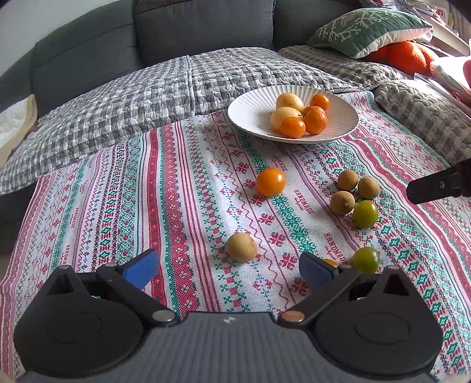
Along the camera's left-right direction, which way would the orange tomato @ (270, 182) have to move to get closer to the green fruit @ (365, 213): right or left?
Right
On a mirror-reversed display of this view, which side of the green fruit @ (365, 213) would the orange tomato @ (270, 182) show up on, right or left?
Right
